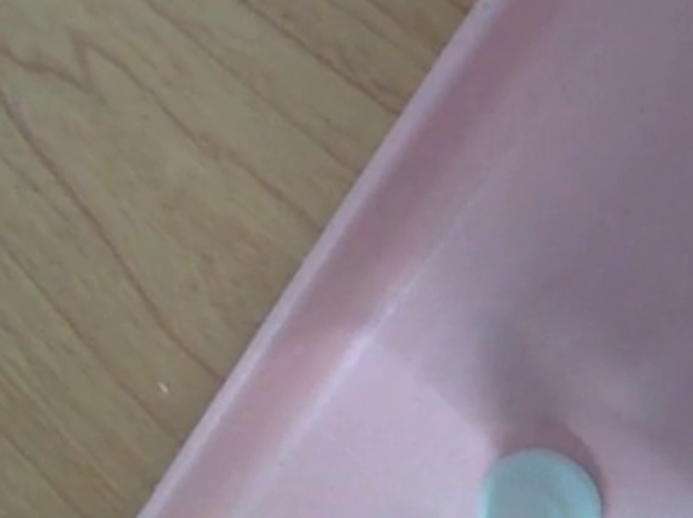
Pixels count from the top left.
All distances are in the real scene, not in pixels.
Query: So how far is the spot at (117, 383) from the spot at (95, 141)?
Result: Approx. 3.8 cm
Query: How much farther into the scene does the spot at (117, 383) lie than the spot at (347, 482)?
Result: Approx. 2.3 cm
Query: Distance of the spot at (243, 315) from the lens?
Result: Approx. 14.0 cm
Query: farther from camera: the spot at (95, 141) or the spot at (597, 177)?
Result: The spot at (95, 141)
